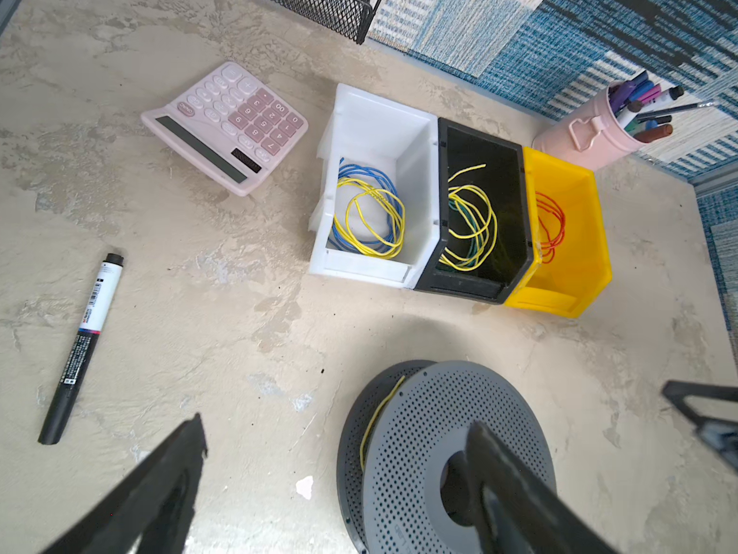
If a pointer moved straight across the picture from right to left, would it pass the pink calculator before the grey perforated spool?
no

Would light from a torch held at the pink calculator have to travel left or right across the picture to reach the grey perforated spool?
right

